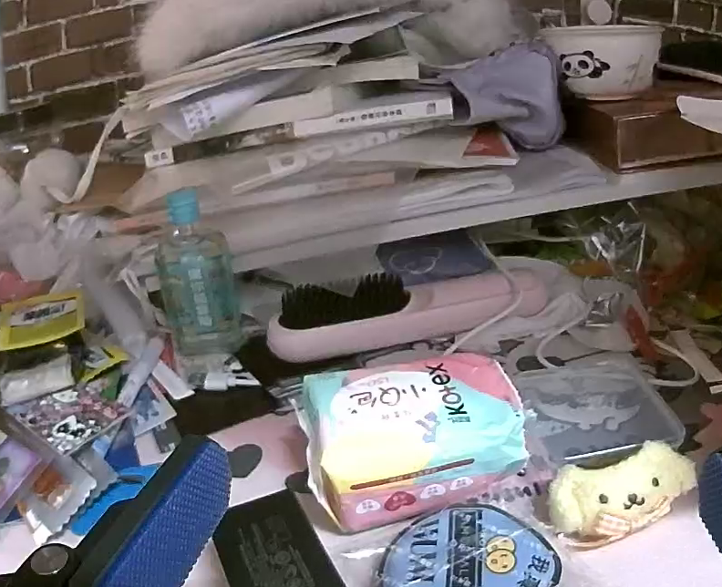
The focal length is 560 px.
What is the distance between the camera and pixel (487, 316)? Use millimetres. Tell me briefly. About 371 mm from the camera.
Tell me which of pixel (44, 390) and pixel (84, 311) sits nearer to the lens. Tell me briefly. The nearer one is pixel (44, 390).
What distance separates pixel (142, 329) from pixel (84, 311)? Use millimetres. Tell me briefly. That's roughly 48 mm.
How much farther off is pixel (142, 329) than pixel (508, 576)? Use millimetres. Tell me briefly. My estimate is 214 mm.
